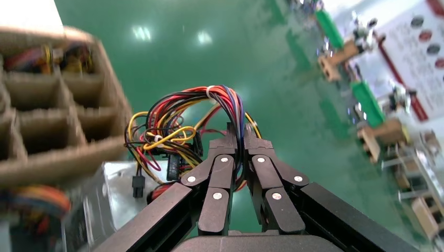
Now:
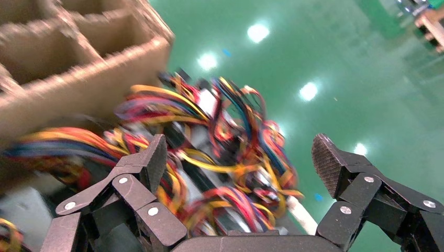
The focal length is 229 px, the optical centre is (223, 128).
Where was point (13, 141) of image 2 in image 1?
[7, 188]
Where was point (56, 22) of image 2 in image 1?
[66, 112]
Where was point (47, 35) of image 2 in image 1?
[56, 120]
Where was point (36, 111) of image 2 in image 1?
[32, 173]
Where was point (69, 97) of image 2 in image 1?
[56, 166]
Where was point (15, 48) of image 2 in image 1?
[32, 124]
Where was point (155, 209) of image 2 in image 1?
on the gripper
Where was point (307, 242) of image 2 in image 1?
on the gripper
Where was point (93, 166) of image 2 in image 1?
[55, 216]
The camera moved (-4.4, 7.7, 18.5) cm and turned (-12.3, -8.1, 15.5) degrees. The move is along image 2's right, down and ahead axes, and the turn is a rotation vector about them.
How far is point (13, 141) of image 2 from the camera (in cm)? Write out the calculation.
Match in image 1: (7, 188)
Lens distortion: small
With the camera's turn undone = (7, 188) rotated by (12.3, 8.1, -15.5) degrees = (83, 177)
Parallax in x = 83 - 13 = 70 px
Pixels from centre = 83 - 223 = -140 px
Depth = (focal length * move right - pixels from centre * move ahead) / parallax = (229 * (-4.4) - (-140) * 18.5) / 70 = (-1007.6 - (-2590)) / 70 = 1582.4 / 70 = 22.6 cm
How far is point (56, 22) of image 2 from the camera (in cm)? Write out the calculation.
Match in image 1: (66, 112)
Lens distortion: small
With the camera's turn undone = (66, 112) rotated by (12.3, 8.1, -15.5) degrees = (102, 102)
Parallax in y = 102 - 22 = 80 px
Pixels from centre = 102 - 128 = -26 px
Depth = (focal length * move down - pixels from centre * move ahead) / parallax = (229 * 7.7 - (-26) * 18.5) / 80 = (1763.3 - (-481)) / 80 = 2244.3 / 80 = 28.1 cm
